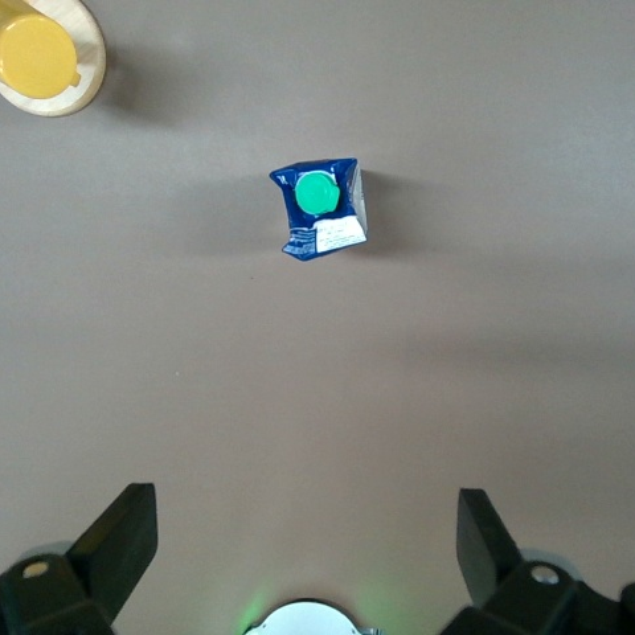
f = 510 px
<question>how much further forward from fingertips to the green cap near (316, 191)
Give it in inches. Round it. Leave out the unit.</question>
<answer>9</answer>
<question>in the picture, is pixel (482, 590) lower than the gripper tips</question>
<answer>yes</answer>
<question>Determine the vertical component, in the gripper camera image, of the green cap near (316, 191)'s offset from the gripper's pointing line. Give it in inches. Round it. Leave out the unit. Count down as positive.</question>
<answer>-6</answer>
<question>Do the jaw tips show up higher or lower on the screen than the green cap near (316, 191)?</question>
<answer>lower</answer>
